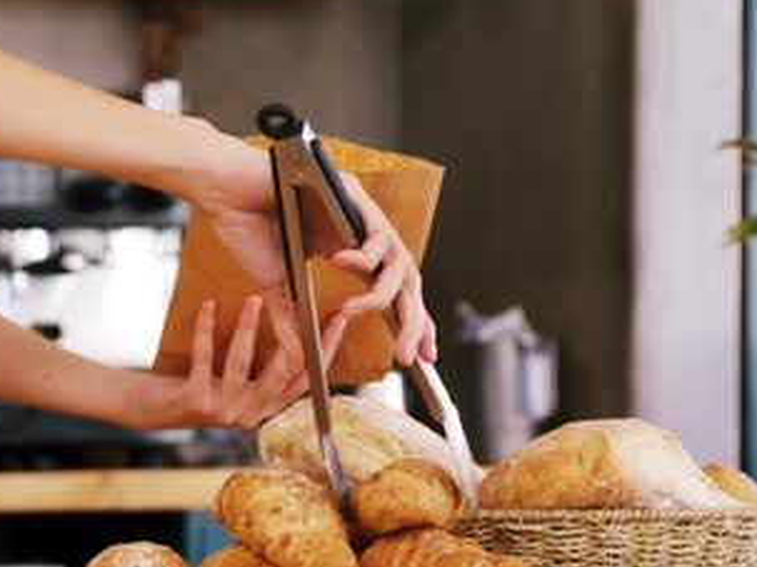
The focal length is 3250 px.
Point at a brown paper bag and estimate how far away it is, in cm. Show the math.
Location: (331, 281)
Edge pixels: (153, 363), (443, 178)
Apparent size = √((443 - 153)² + (363 - 178)²) = 344 px
Actual size ≈ 24.1 cm
Depth = focal length · actual size / apparent size = 3250 · 24.1 / 344 = 227.7 cm
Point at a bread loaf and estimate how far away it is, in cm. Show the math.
Location: (603, 470)
Edge pixels: (490, 470), (738, 500)
Apparent size = √((738 - 490)² + (500 - 470)²) = 250 px
Actual size ≈ 16.3 cm
Depth = focal length · actual size / apparent size = 3250 · 16.3 / 250 = 211.9 cm
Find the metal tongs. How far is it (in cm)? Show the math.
Location: (341, 218)
Edge pixels: (271, 108), (470, 503)
Apparent size = √((470 - 271)² + (503 - 108)²) = 442 px
Actual size ≈ 28.2 cm
Depth = focal length · actual size / apparent size = 3250 · 28.2 / 442 = 207.4 cm
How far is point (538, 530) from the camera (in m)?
2.106
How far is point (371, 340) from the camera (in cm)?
227.8
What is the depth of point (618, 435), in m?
2.133
